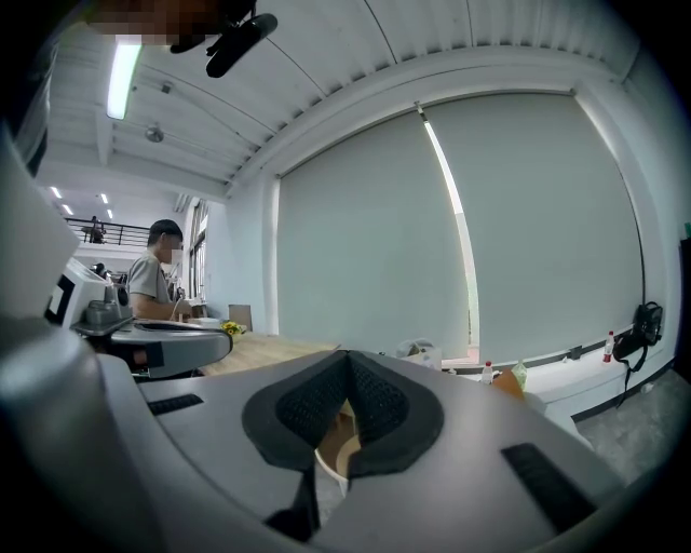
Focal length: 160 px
point (329, 278) distance from viewpoint	1.42 meters
point (217, 187) to point (322, 218) depth separation	0.64 meters
distance camera to point (236, 238)	2.00 meters
point (369, 334) z-depth	1.23 meters
nearer to lens (point (213, 212) / point (339, 334))	point (339, 334)
